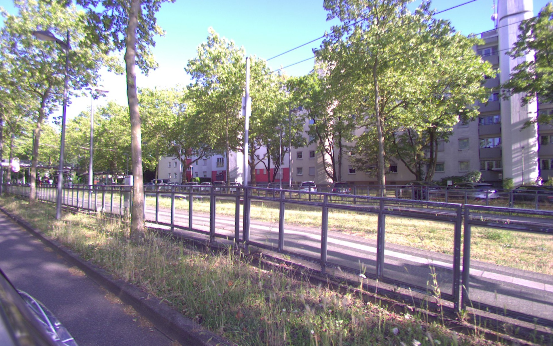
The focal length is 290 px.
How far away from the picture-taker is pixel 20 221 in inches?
394

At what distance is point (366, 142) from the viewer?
31.4 metres

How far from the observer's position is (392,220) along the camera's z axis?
982 centimetres

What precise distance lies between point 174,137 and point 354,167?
25698mm

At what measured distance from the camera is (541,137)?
107 ft

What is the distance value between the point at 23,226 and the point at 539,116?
3903 cm

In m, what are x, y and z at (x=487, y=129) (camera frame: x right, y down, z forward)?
(26.14, -5.08, 34.91)

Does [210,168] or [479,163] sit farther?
[210,168]

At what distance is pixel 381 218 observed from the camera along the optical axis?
10.5 metres

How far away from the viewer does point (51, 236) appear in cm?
688

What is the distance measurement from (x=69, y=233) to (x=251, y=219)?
232 inches

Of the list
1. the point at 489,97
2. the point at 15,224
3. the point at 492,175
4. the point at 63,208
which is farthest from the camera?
the point at 492,175

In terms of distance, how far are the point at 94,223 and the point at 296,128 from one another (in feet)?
117

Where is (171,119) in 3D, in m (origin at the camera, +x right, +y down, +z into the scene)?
(-11.45, -5.79, 32.54)

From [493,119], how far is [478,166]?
232 inches

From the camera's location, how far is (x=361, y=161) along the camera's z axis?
37908mm

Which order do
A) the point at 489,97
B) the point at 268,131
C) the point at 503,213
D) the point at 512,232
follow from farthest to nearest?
the point at 268,131 → the point at 489,97 → the point at 503,213 → the point at 512,232

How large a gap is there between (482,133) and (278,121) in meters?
26.4

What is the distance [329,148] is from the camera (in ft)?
122

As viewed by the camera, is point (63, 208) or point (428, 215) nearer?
point (428, 215)

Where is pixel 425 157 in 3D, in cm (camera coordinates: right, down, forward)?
(2072, -185, 3889)

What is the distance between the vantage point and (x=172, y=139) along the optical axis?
3840 cm
